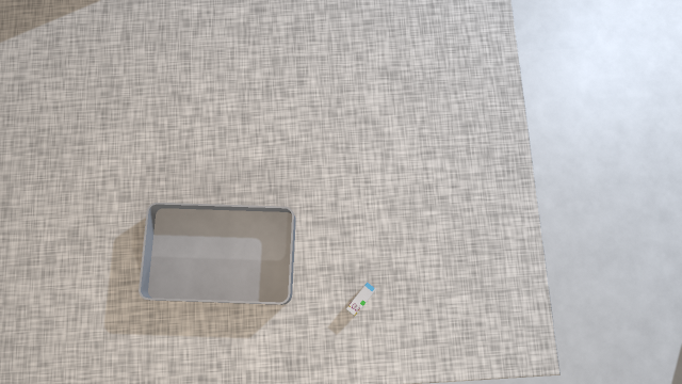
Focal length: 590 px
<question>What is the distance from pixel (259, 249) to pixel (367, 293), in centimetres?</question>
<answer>19.1</answer>
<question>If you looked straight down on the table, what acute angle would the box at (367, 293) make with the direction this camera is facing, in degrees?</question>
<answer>40</answer>
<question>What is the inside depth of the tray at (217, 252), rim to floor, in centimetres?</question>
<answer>3.6</answer>
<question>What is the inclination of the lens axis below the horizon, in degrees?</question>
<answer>78</answer>
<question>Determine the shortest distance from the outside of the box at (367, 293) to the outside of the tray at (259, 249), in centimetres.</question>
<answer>8.9</answer>
